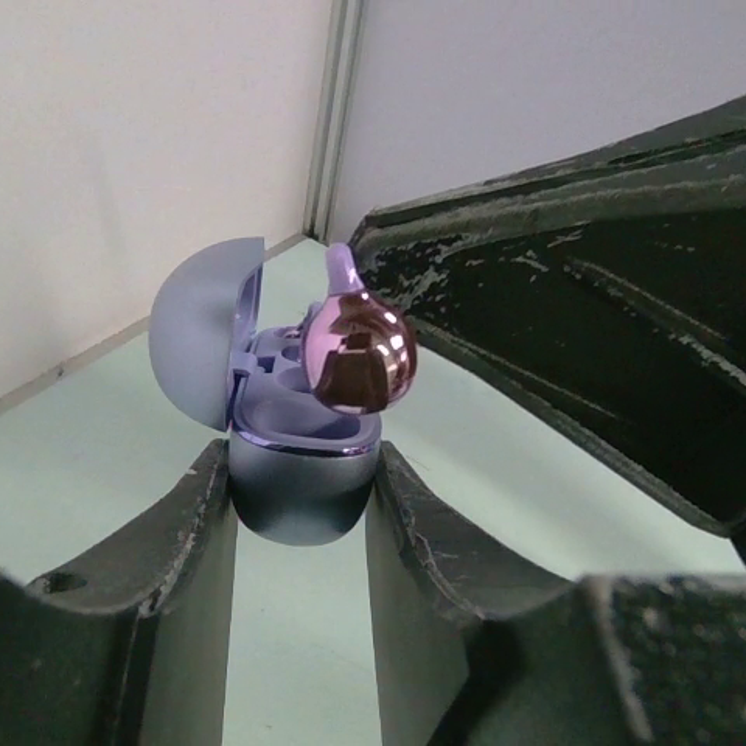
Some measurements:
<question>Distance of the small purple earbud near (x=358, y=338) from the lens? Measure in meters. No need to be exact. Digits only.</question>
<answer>0.10</answer>
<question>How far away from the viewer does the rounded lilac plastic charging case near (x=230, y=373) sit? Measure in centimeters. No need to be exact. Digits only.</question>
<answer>11</answer>
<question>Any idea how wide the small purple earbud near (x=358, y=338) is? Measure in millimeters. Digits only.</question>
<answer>17</answer>
